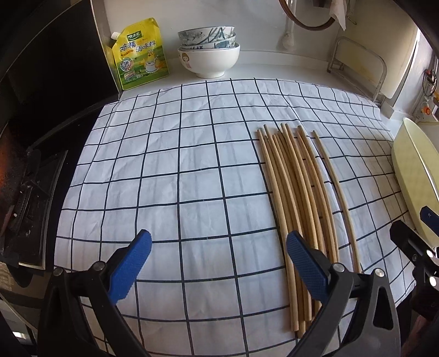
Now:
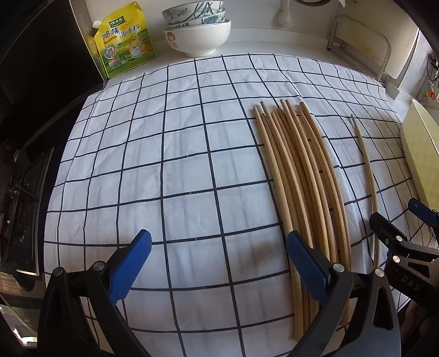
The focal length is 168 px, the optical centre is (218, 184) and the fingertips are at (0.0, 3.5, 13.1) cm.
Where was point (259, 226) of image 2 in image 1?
[259, 229]
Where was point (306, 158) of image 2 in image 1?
[300, 175]
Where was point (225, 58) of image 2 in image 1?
[233, 81]
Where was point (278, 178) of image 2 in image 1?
[276, 190]
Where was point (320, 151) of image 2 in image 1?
[313, 169]
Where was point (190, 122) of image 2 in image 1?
[203, 140]
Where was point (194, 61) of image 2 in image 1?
[206, 83]
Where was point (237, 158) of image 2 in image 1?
[242, 173]
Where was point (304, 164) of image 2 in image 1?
[299, 180]
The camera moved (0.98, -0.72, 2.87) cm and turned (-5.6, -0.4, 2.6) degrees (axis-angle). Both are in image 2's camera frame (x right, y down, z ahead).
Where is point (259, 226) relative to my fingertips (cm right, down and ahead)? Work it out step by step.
Match in image 1: (259, 229)
Lens distortion: small
With the camera's turn undone = (259, 229) rotated by (5.6, 0.4, -2.6) degrees = (261, 210)
Disparity in y = 210 - 226 = -16 px
Pixels from centre = 210 - 184 = 26 px
Depth = (focal length * move down - pixels from centre * move ahead) / disparity = (168 * (-0.72) - 26 * 2.87) / (-16) = (-120.96 - 74.62) / (-16) = -195.58 / (-16) = 12.2 cm
Right of the camera ~ 3.0 cm
Down from the camera ~ 3.2 cm
Offset = (right, down, depth) - fingertips = (3.0, 3.2, 12.2) - (0.0, 3.5, 13.1) = (3.0, -0.3, -0.9) cm
If I closed now, would that point be between the fingertips? maybe
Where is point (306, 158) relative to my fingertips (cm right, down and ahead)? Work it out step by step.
Match in image 1: (300, 175)
Lens distortion: too large to triangulate
Depth ~ 13.7 cm
Right of the camera ~ 7.9 cm
Down from the camera ~ -2.3 cm
Offset = (right, down, depth) - fingertips = (7.9, -2.3, 13.7) - (0.0, 3.5, 13.1) = (7.9, -5.8, 0.6) cm
If I closed now, would that point be between the fingertips? no
